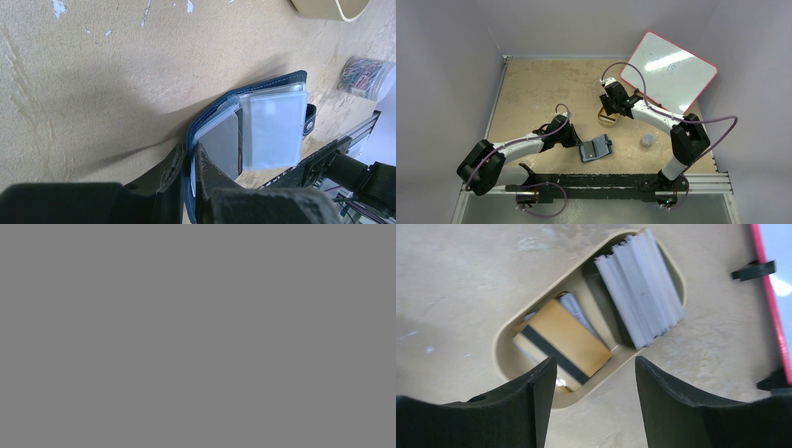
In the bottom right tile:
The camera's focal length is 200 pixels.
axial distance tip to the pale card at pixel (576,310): 0.073 metres
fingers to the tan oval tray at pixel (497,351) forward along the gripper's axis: 0.026 metres
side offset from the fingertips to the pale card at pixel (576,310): 0.021 metres left
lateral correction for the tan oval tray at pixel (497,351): left
